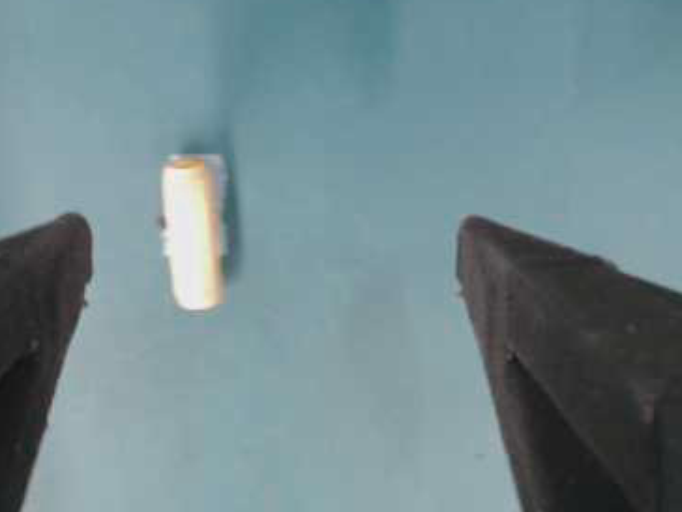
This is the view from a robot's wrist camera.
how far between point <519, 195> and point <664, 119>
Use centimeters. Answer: 2.4 centimeters
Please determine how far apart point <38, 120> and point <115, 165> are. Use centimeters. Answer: 1.3 centimeters
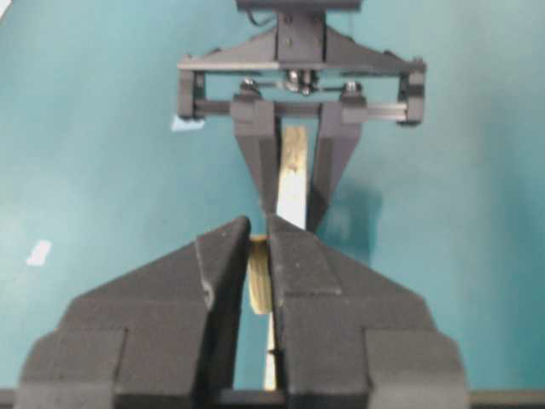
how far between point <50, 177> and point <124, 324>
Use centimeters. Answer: 37.1 centimeters
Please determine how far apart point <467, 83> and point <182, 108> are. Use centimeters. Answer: 24.5 centimeters
